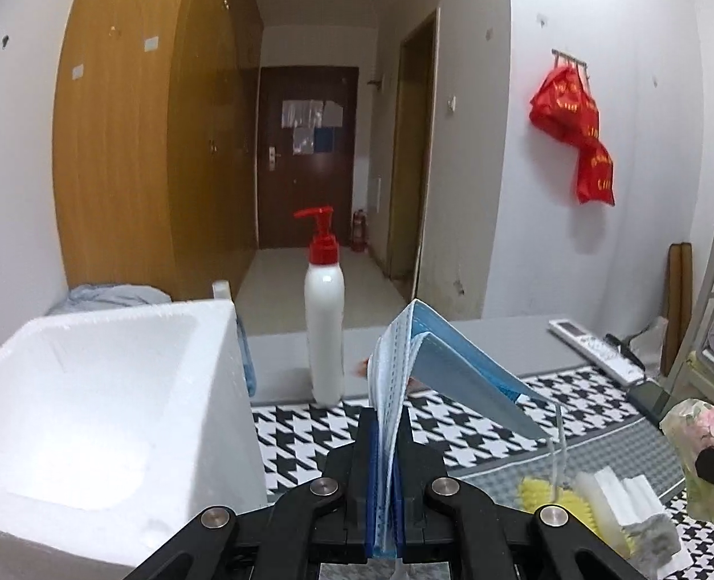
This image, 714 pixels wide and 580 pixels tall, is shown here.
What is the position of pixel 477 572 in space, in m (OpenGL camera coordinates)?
(0.020, -0.047, -0.042)

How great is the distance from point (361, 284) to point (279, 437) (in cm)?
254.8

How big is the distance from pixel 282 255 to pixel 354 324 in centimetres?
170.2

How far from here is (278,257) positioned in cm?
353.4

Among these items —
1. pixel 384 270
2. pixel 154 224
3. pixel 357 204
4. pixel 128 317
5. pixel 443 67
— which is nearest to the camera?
pixel 128 317

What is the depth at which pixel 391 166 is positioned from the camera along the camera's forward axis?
275.1cm

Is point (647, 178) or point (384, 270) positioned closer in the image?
point (647, 178)

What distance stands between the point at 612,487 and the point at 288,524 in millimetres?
321

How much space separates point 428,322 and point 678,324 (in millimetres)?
2429

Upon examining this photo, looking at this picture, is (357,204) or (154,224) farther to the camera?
(357,204)

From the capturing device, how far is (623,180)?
128.9cm

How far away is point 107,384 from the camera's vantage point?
199 mm

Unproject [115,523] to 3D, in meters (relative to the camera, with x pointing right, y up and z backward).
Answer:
(-0.070, -0.062, -0.064)

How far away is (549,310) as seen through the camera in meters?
1.472

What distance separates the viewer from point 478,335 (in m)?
0.506

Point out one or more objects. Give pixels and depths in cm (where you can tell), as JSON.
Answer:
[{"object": "pack", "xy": [702, 442]}, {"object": "white foam box", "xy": [88, 403], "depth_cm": 19.9}]

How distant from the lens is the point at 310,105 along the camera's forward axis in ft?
10.974

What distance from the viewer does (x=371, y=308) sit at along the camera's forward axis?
2.419 m
